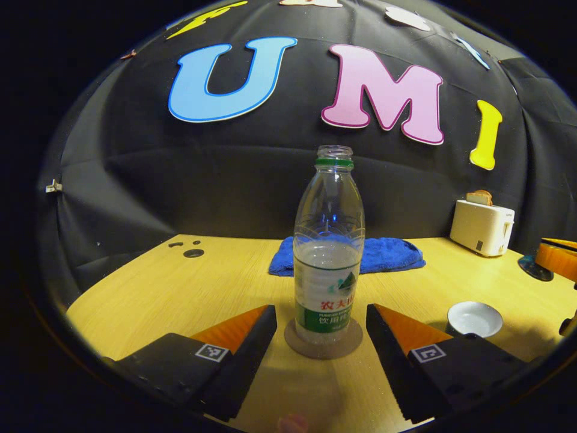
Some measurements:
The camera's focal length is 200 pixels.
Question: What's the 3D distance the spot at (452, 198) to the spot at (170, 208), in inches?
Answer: ~31.4 inches

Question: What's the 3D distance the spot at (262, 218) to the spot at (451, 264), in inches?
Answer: ~19.0 inches

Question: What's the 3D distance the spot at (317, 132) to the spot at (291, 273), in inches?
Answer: ~12.9 inches

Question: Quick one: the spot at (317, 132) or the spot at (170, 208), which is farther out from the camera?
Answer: The spot at (170, 208) is farther.

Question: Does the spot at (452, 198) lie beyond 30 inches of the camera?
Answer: No

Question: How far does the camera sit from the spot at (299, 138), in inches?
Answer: It's roughly 14.7 inches from the lens.

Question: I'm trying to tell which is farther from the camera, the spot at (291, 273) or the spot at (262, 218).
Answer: Farther: the spot at (262, 218)

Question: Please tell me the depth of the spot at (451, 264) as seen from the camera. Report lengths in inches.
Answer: It's 13.1 inches away.

